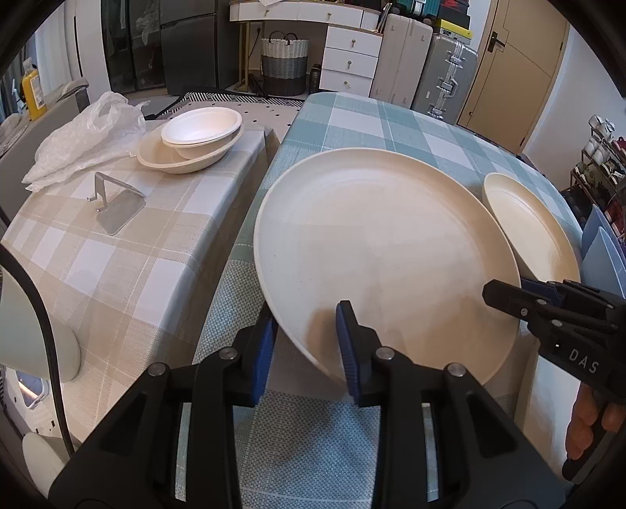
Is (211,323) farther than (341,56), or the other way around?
(341,56)

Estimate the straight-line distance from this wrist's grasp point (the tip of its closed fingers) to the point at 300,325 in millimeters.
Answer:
15

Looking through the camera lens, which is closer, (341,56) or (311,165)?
(311,165)

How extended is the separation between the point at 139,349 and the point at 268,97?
6.878 ft

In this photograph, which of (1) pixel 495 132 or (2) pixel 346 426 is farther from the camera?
(1) pixel 495 132

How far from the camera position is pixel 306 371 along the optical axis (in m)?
0.14

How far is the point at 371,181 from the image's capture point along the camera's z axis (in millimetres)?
230

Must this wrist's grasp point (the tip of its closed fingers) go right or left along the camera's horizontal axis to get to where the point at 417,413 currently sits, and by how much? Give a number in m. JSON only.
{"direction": "right", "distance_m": 0.032}

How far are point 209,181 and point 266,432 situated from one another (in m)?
0.38

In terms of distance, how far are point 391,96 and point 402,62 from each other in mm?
342

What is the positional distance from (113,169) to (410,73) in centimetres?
204.9

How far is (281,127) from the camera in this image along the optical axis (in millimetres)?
1426

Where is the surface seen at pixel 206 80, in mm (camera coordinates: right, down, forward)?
(-878, -1454, 1610)

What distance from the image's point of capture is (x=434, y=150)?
343 millimetres

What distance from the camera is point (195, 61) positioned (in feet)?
4.79

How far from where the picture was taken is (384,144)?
0.32 meters

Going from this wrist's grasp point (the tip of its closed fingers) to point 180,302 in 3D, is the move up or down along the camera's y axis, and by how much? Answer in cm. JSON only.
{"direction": "down", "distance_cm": 3.9}

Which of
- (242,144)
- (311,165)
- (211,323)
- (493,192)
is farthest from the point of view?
(242,144)

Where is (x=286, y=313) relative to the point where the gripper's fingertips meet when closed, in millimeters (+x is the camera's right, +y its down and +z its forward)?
(-12, 5, 7)

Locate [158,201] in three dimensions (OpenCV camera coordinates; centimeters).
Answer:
(-25.1, -7.6, 35.0)

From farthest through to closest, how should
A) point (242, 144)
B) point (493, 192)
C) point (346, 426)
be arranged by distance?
point (242, 144) > point (493, 192) > point (346, 426)

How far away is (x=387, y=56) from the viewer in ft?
4.51

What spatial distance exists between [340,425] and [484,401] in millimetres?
104

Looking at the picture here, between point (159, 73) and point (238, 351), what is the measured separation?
9.345ft

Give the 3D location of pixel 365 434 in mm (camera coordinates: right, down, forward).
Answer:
(38, 122, 117)

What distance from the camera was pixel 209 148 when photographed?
0.37 metres

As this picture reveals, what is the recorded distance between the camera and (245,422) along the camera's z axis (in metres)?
0.12
